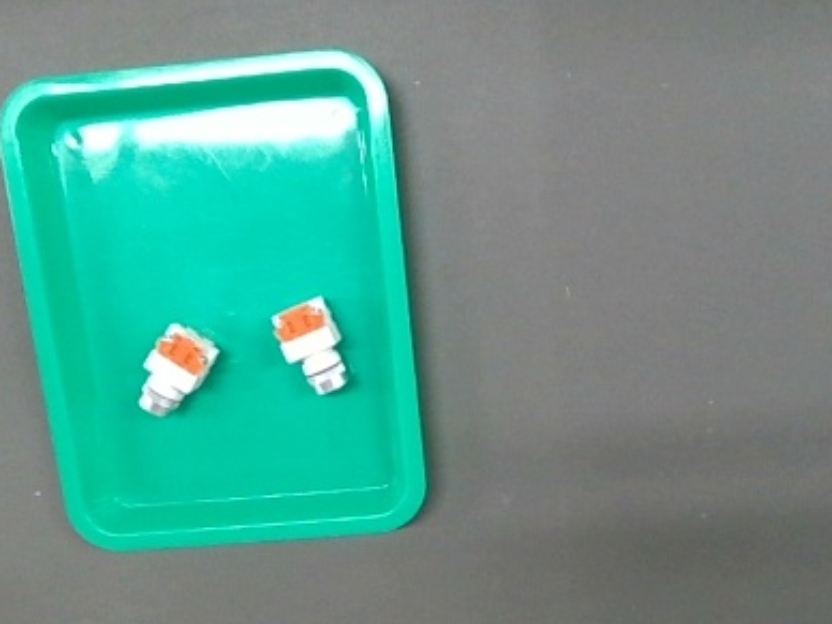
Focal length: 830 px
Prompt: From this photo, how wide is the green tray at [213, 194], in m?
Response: 0.266 meters

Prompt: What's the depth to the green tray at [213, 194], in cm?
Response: 58.5 centimeters

